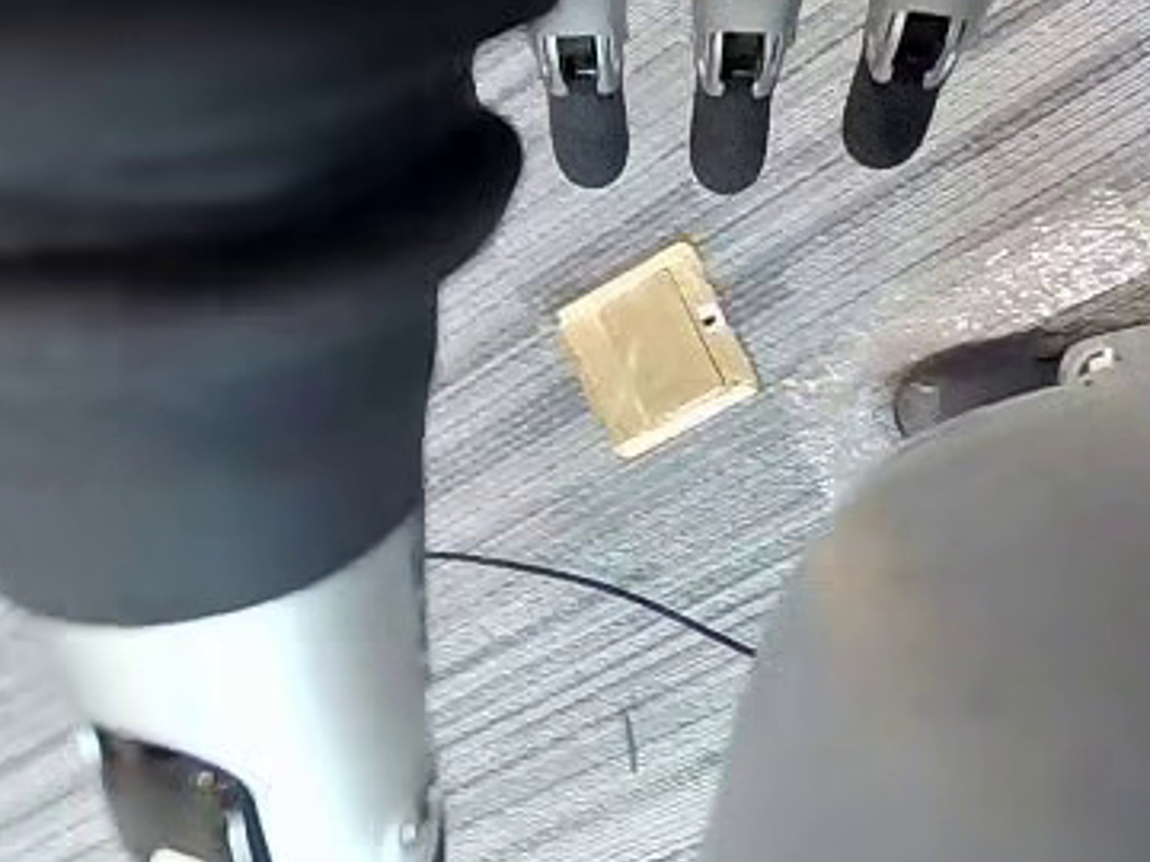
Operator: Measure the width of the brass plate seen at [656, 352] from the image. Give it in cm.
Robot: Around 10.8 cm, I'd say.
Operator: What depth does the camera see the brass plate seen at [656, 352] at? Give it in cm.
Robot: It's 63.2 cm away.
